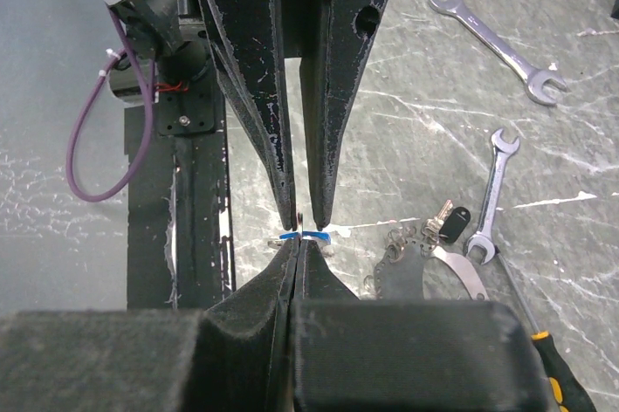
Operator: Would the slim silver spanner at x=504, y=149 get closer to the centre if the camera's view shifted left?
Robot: no
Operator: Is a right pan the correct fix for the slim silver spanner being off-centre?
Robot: yes
